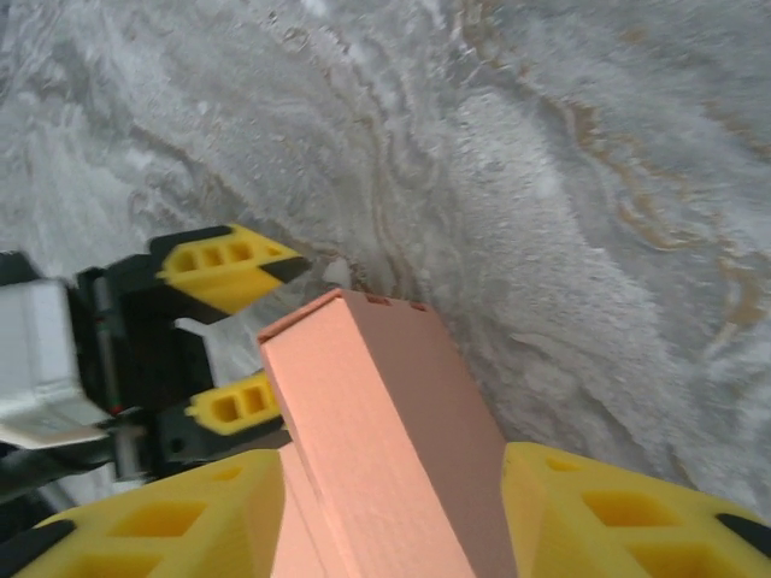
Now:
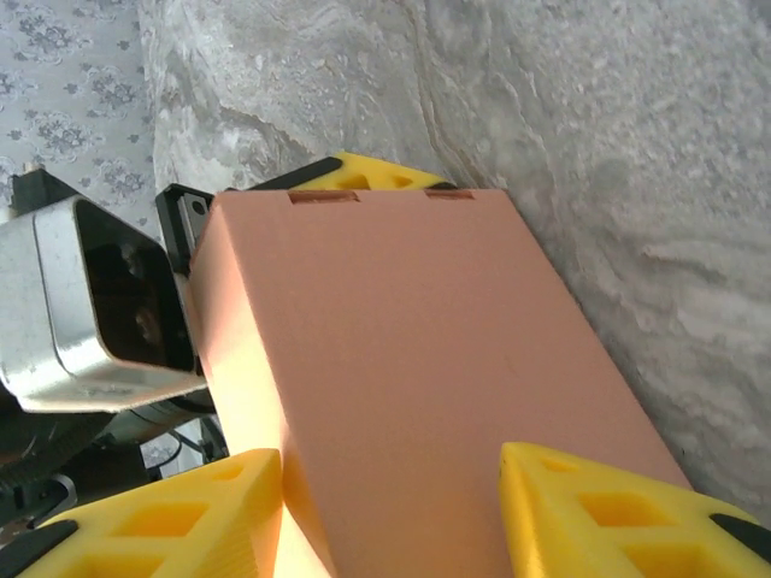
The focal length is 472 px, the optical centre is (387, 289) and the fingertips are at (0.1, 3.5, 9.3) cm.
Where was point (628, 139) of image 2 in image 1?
[512, 270]
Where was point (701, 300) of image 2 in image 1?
[537, 368]
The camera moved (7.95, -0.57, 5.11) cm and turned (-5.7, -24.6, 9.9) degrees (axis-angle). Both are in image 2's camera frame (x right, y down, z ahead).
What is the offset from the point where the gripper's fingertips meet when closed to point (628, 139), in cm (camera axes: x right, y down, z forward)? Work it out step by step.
In image 1: (512, 270)
Lens distortion: small
With the camera's turn undone = (512, 270) rotated by (5.7, 24.6, -9.9) degrees = (766, 163)
Shift in x = 766 - 628 = 138 px
Pixels from centre = 766 - 387 = 379 px
Depth = (focal length * move right - pixels from centre * move ahead) / shift = (472 * 7.95 - 379 * 5.11) / 138 = (3752.4 - 1936.69) / 138 = 1815.71 / 138 = 13.2 cm
Right of the camera = (x - centre x) * depth / focal length = (628 - 387) * 13.2 / 472 = 6.7 cm
Down from the camera = (y - centre y) * depth / focal length = (139 - 289) * 13.2 / 472 = -4.2 cm
From the fingertips = (right, down, depth) - fingertips = (6.7, -4.2, 13.2) - (0.1, 3.5, 9.3) = (6.6, -7.7, 3.9) cm
Is that point where the fingertips would close? no
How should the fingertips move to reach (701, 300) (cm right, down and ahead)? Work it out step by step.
In image 1: (537, 368)
Lens distortion: small
With the camera's turn undone = (537, 368) rotated by (5.7, 24.6, -9.9) degrees = (823, 280)
Shift in x = 823 - 701 = 122 px
Pixels from centre = 823 - 387 = 436 px
Depth = (focal length * move right - pixels from centre * move ahead) / shift = (472 * 7.95 - 436 * 5.11) / 122 = (3752.4 - 2227.96) / 122 = 1524.44 / 122 = 12.5 cm
Right of the camera = (x - centre x) * depth / focal length = (701 - 387) * 12.5 / 472 = 8.3 cm
Down from the camera = (y - centre y) * depth / focal length = (300 - 289) * 12.5 / 472 = 0.3 cm
From the fingertips = (right, down, depth) - fingertips = (8.3, 0.3, 12.5) - (0.1, 3.5, 9.3) = (8.2, -3.2, 3.2) cm
Is that point where the fingertips would close? no
